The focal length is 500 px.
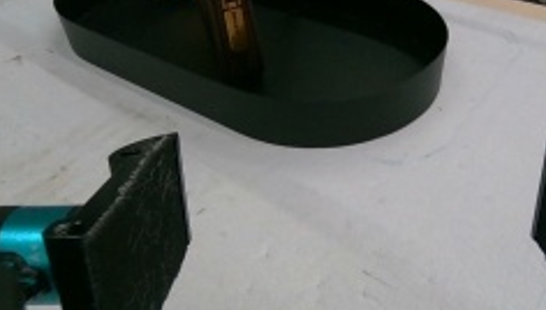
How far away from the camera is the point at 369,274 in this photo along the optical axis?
20.1cm

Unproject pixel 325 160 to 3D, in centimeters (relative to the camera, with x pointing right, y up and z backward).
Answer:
(2.8, -0.3, -26.0)

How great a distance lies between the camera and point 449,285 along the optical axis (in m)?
0.192

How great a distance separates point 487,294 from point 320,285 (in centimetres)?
6.6

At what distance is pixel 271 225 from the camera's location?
0.228 meters

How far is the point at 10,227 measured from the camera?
3.38 inches

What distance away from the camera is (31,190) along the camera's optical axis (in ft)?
0.870

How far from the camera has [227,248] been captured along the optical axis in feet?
0.723

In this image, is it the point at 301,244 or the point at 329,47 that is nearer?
the point at 301,244

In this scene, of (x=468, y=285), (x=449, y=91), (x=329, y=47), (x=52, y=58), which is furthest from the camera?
(x=52, y=58)

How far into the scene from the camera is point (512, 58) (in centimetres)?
32.0

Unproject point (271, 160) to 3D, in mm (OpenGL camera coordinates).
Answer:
(0, -3, -264)

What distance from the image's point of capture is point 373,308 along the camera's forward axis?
0.188 m

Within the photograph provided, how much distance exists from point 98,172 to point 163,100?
68mm

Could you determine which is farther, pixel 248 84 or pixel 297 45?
pixel 297 45

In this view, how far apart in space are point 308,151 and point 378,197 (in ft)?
0.162

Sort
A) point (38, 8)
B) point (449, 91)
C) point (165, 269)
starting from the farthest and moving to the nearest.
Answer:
point (38, 8) → point (449, 91) → point (165, 269)

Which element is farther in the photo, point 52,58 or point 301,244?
point 52,58

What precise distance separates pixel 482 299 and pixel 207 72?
0.225 m

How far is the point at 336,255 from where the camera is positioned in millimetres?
211

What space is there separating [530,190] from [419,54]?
13.0cm

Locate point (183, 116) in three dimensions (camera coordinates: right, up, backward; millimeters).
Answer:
(-51, 22, -303)

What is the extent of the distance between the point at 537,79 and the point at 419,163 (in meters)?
0.112
